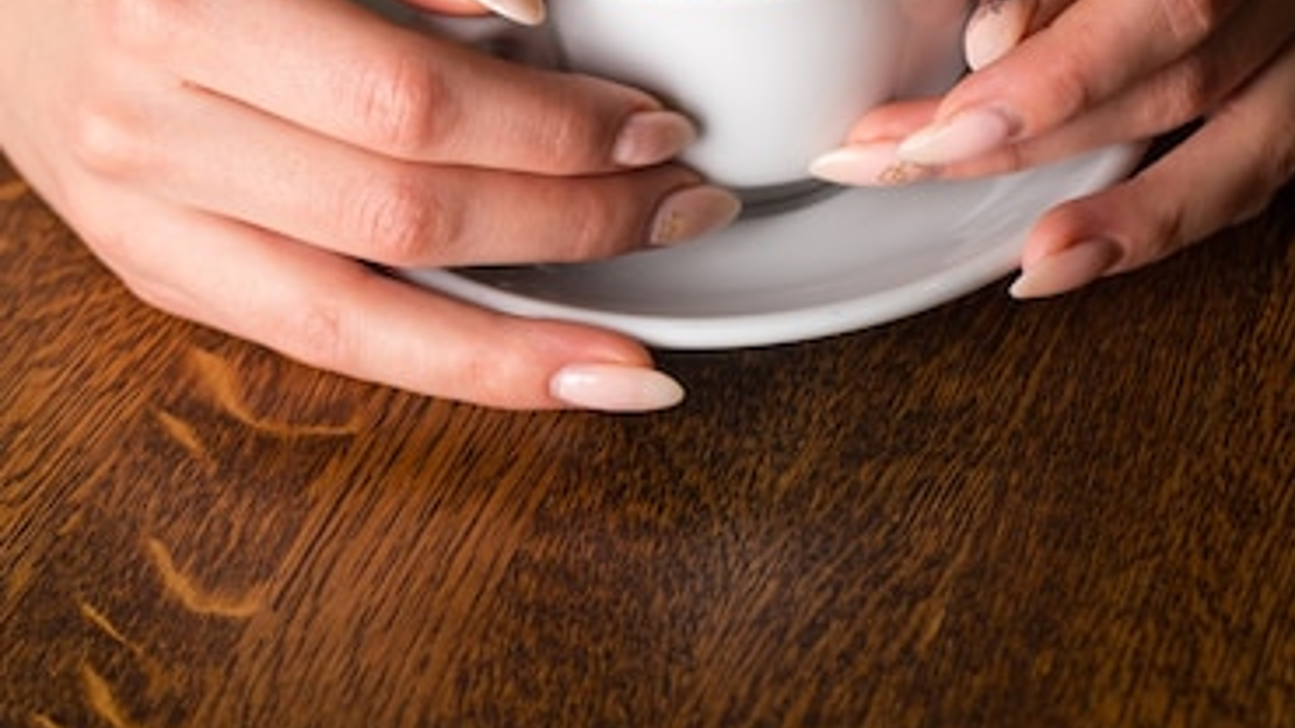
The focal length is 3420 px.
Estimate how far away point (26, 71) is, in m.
0.63
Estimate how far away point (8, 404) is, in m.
0.61
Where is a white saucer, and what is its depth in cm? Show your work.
Location: (789, 253)
Edge pixels: (411, 274), (1132, 162)
Apparent span = √((1132 − 411)² + (274 − 162)²) = 730 px
Actual span ≈ 13.0 cm
Distance = focal length × actual span / apparent span = 3420 × 13.0 / 730 = 60.9 cm
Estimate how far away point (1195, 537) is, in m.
0.57
